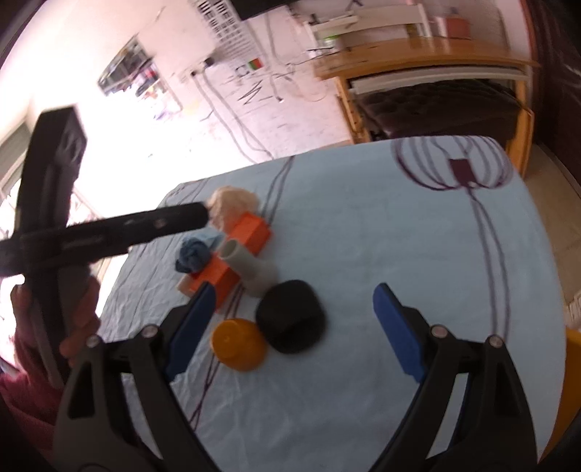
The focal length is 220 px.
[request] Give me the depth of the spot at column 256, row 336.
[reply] It's about 144 millimeters away.
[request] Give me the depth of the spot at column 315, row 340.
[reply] It's about 138 millimeters away.
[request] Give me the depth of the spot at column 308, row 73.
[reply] It's about 1118 millimeters away.
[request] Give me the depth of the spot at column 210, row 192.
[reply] It's about 323 millimeters away.
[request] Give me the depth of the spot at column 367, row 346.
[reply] It's about 122 millimeters away.
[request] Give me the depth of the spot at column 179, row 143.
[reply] It's about 1567 millimeters away.
